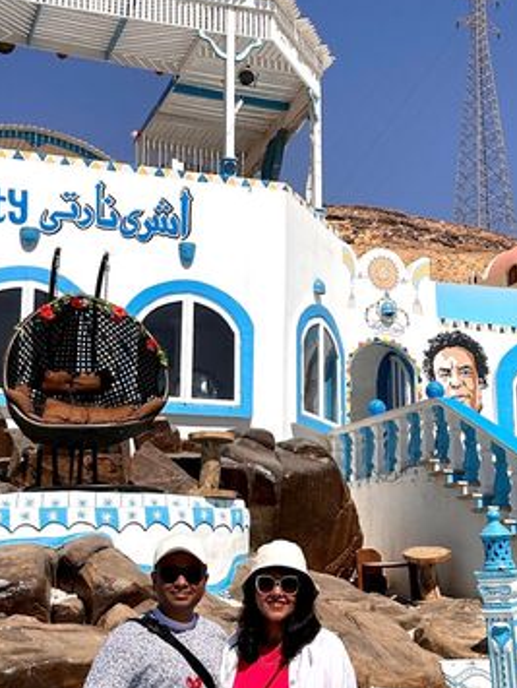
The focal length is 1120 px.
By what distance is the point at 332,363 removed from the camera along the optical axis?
2179cm

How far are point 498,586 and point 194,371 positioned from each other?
13725 mm

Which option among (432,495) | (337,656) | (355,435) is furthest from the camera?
(355,435)

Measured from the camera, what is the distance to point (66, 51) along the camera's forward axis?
75.8 ft

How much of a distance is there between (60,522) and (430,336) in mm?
13037

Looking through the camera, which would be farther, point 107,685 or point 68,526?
point 68,526

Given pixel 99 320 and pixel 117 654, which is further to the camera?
pixel 99 320

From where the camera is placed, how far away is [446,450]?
45.9 feet

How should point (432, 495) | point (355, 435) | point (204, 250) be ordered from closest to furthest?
point (432, 495) → point (355, 435) → point (204, 250)

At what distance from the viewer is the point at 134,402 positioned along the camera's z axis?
14.5 meters

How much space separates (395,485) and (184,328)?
599cm

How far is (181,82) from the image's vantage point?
24123 mm

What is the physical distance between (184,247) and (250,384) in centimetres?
264

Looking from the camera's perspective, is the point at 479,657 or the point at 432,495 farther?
the point at 432,495

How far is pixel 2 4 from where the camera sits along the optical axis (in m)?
21.3

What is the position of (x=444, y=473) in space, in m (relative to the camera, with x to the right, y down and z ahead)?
(2.26, 1.58, 13.56)

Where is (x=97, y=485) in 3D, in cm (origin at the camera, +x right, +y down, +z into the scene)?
(-188, 166, 1320)

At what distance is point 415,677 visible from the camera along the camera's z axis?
8362 millimetres

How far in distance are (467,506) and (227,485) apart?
12.9 ft

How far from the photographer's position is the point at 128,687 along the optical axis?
11.7ft

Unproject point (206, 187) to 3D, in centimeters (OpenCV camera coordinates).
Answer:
(-92, -279, 2013)

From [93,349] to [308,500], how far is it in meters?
3.52

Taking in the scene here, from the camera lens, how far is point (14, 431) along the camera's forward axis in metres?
16.3
